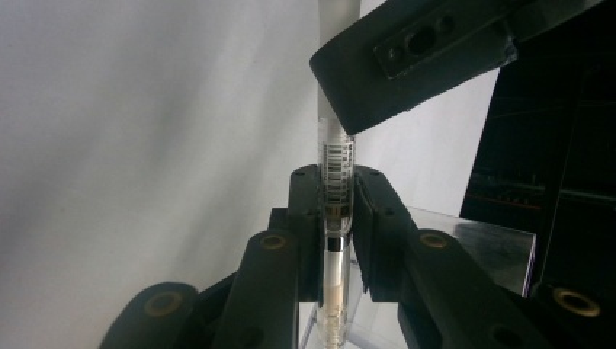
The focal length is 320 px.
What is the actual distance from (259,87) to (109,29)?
0.059 meters

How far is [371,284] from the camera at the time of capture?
0.080 metres

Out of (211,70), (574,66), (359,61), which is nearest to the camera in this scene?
(359,61)

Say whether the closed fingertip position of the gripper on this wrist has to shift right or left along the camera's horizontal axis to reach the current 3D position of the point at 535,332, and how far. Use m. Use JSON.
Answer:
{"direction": "right", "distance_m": 0.026}

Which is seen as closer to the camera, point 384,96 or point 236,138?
point 384,96

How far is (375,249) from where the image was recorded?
7.7cm

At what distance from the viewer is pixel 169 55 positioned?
0.106 m

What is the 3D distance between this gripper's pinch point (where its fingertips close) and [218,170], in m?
0.048

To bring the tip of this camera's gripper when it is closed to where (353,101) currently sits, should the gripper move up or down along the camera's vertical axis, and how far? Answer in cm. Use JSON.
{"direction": "up", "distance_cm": 2.1}

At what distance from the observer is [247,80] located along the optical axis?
0.132 metres

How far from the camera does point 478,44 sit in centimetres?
6.4

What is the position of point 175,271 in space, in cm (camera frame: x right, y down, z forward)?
(-5.0, 3.7, 12.0)

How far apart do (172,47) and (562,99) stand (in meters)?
1.491

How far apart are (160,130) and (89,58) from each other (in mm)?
28

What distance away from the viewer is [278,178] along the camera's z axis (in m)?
0.155

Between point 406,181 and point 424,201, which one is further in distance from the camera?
point 424,201

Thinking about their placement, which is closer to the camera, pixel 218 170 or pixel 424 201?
pixel 218 170

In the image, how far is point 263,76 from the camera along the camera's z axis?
138mm

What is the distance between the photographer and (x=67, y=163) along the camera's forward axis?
0.292 ft

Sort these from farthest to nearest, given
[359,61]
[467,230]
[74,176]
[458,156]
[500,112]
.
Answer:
[500,112] > [458,156] > [467,230] > [74,176] > [359,61]

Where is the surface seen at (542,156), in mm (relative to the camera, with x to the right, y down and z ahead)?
(933, -70, 1243)

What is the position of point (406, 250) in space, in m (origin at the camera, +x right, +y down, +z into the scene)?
(0.022, 0.017, 0.070)

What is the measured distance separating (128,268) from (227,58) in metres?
0.084

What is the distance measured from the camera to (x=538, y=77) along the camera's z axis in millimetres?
1225

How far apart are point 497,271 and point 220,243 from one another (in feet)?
0.427

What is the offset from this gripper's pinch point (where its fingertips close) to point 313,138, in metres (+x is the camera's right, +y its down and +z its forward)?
(-0.006, -0.026, 0.059)

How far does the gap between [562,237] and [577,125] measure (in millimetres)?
437
